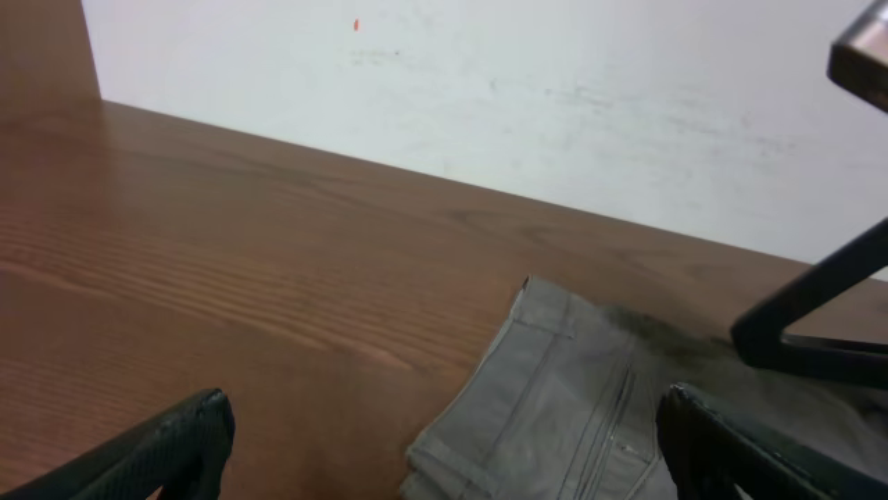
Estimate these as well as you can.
Q1. Compute the lateral displacement of the grey cloth located at (x=544, y=432) from the center of the fingertips. Reply in plain English.
A1. It's 2.5 inches to the right.

Q2. wrist cam says up or down from the gripper axis for the grey cloth located at (x=544, y=432)? Reply in plain English.
A2. Move down in the image.

Q3. Along the approach axis only, how far from the fingertips to the grey cloth located at (x=544, y=432)? Reply in plain English.
A3. I'd say 5.6 inches.

